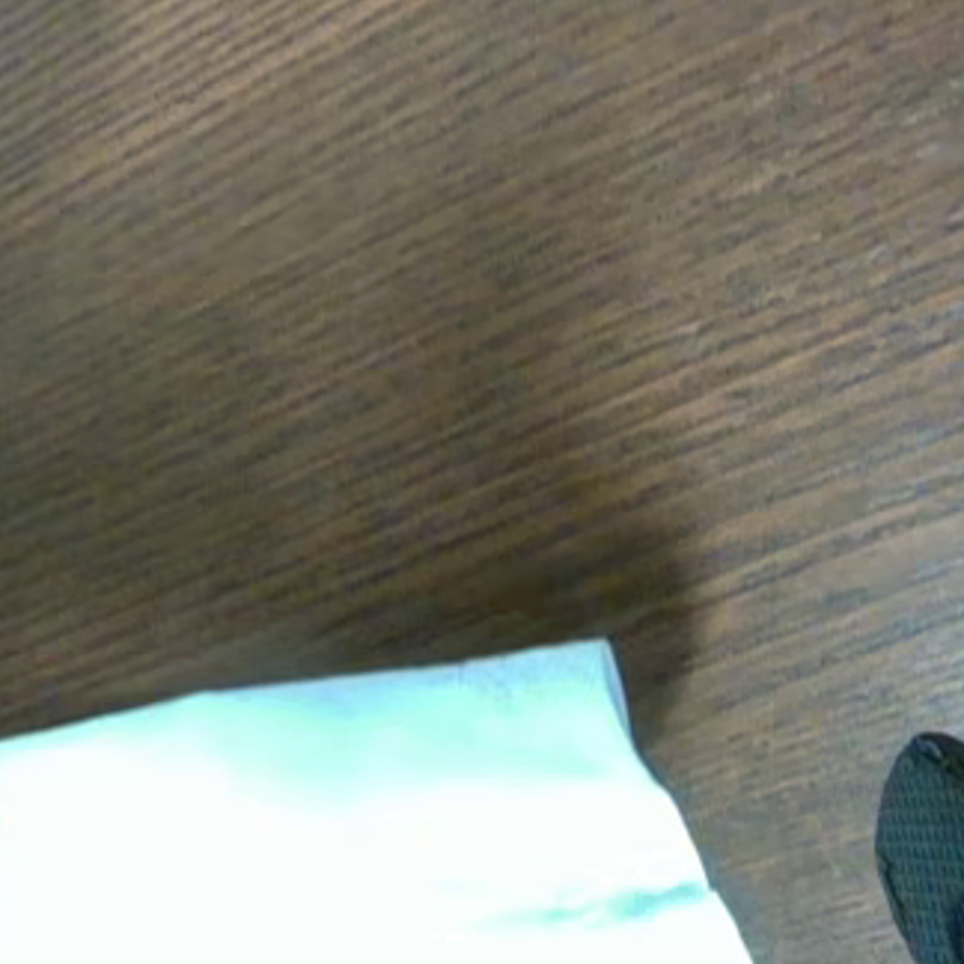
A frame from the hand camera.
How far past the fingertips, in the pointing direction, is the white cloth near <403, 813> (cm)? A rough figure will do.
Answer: 3 cm
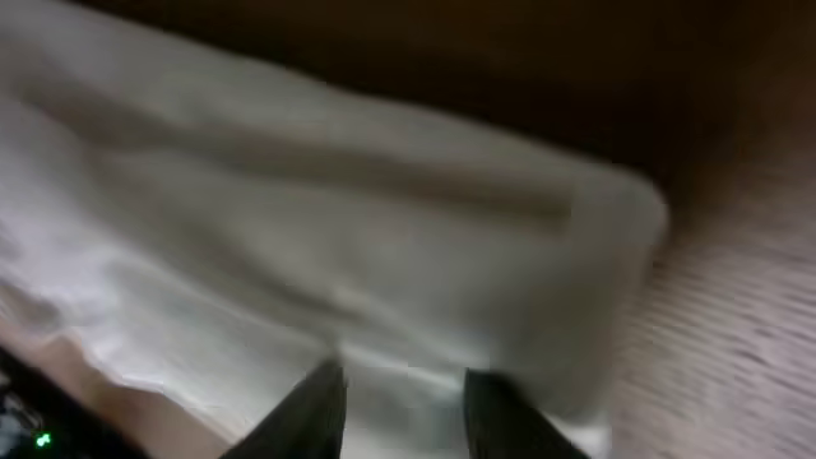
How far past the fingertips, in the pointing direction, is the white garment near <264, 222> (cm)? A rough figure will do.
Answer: 4 cm
